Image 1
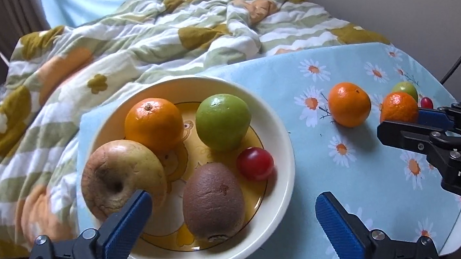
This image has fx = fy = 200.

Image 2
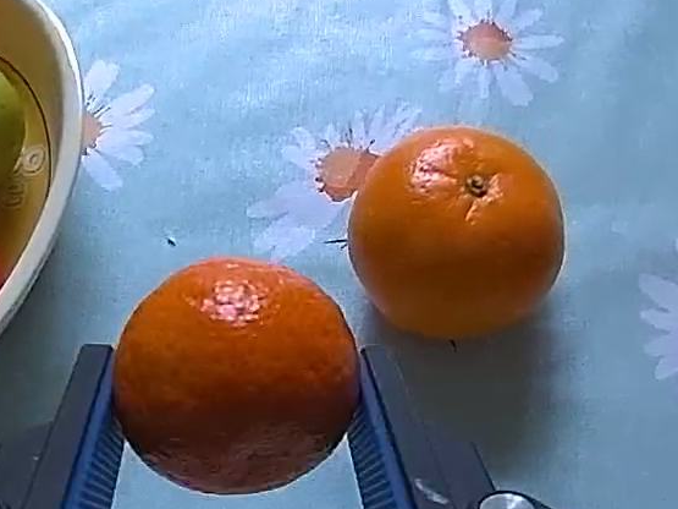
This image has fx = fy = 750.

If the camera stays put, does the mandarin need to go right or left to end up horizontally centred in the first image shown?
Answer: Left
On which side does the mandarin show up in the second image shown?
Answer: Left
